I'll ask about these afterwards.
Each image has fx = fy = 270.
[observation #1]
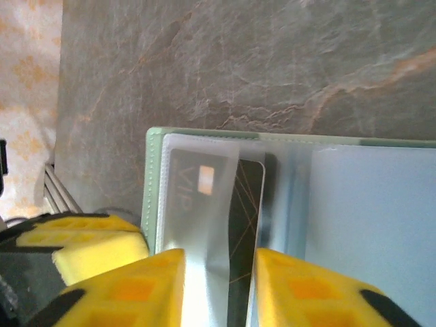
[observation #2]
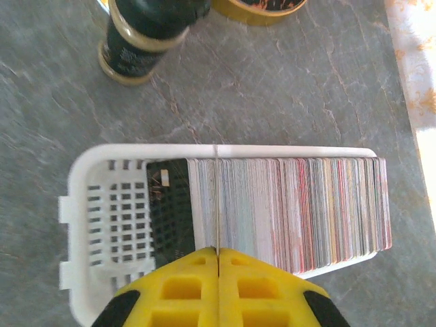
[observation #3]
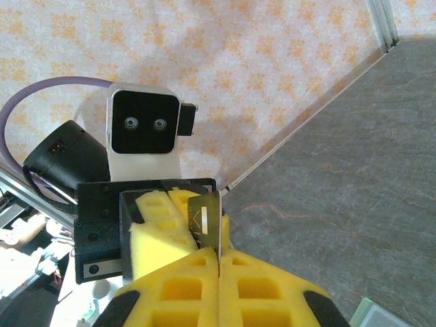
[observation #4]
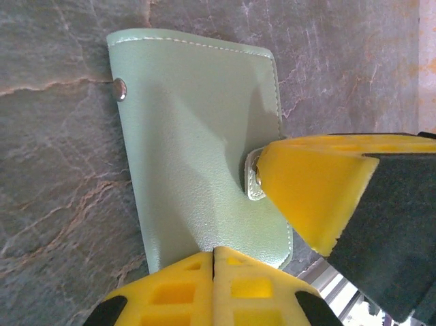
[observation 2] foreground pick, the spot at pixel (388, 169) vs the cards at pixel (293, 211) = the cards at pixel (293, 211)
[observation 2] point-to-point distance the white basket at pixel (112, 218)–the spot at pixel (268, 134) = 15.4 centimetres
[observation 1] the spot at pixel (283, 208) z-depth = 10.1 centimetres
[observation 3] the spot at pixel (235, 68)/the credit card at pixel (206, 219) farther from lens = the spot at pixel (235, 68)
